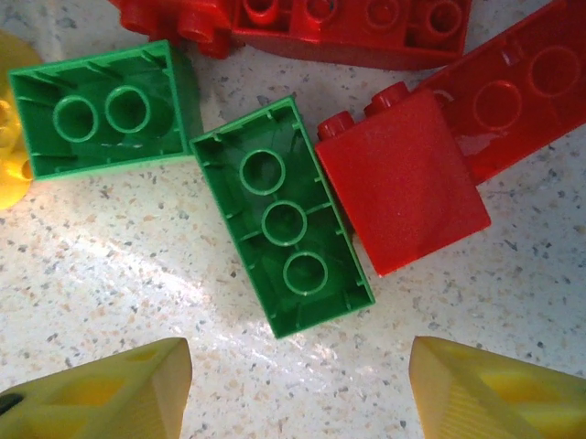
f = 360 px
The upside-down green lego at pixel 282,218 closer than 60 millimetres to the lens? no
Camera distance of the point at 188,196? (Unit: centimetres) 12.5 centimetres from the camera.
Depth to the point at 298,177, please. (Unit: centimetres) Looks like 11.5 centimetres.
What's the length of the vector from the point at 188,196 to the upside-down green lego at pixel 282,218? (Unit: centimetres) 3.9 centimetres
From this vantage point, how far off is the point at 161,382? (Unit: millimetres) The depth is 75 millimetres.
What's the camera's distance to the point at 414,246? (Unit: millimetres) Close to 92 millimetres.
